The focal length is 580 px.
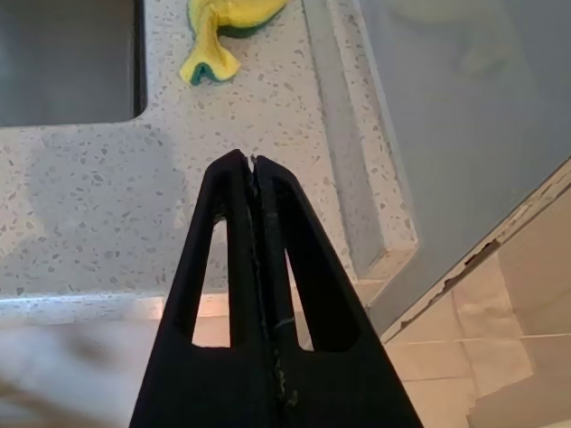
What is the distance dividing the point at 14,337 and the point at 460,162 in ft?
0.843

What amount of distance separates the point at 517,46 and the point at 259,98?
16.9 cm

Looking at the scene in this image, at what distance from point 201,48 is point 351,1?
8.4cm

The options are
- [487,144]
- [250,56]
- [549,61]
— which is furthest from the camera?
[250,56]

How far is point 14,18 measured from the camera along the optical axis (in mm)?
609

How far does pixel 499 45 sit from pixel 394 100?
0.087m

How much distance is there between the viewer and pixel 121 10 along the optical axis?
0.636m

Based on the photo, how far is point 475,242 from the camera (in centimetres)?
22.7

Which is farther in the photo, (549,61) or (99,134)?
(99,134)

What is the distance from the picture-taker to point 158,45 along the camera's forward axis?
1.128 feet

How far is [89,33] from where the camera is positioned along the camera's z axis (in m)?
0.614

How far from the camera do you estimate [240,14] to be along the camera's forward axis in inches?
13.32

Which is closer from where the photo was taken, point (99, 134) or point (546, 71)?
point (546, 71)

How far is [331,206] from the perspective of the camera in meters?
0.314

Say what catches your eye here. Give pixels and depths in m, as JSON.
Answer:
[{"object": "yellow sponge", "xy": [229, 14], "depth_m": 0.336}]

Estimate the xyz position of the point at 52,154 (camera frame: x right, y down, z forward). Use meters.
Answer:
(-0.126, -0.032, 0.299)

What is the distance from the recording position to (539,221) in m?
0.212

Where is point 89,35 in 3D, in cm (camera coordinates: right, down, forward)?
(-21.7, -19.9, 61.3)
